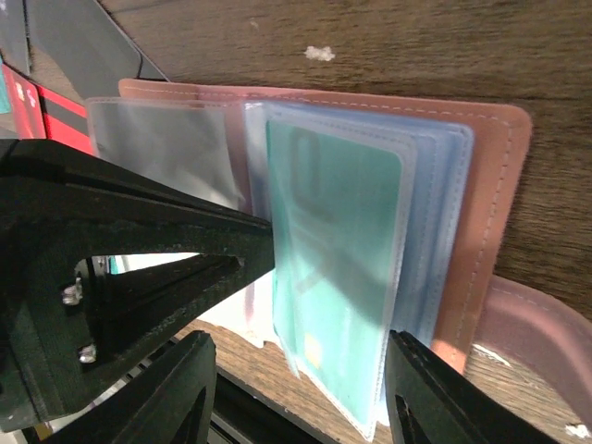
Which is farther from the spot the photo was taken from, the point at column 179, row 43 or the point at column 461, row 197?
[a] the point at column 179, row 43
[b] the point at column 461, row 197
Answer: a
Tell me whether the point at column 150, row 119 is closer to the camera than the point at column 90, row 157.
[a] No
[b] Yes
Answer: a
Please tell me the depth of the point at column 374, row 294 as seen from the camera.
[a] 10 cm
[b] 14 cm
Answer: a
I want to know how far the point at column 372, row 200 is from the point at column 461, row 197.
Answer: 2 cm.
Give me the direct distance from the point at column 179, row 43 to the point at column 90, row 157.
[a] 11 cm
[b] 6 cm
Answer: b
Tell me the distance from the camera to the point at column 490, row 157.
[a] 4 cm
[b] 8 cm
[c] 14 cm
Answer: b
Tell me the distance from the viewpoint to the point at column 372, row 200.
[a] 35 cm
[b] 5 cm
[c] 18 cm
[d] 9 cm
Answer: d
